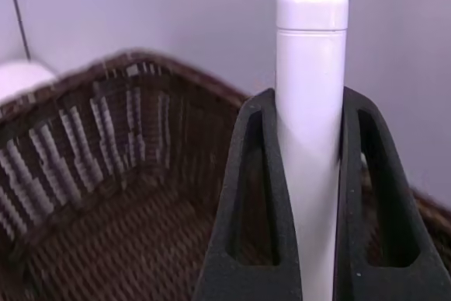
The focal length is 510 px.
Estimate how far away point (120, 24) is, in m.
0.424
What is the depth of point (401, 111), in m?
0.266
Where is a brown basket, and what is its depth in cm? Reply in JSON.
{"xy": [15, 212], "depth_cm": 34.0}
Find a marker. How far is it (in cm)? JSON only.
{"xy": [310, 40], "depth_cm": 10.2}
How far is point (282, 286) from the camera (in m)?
0.074
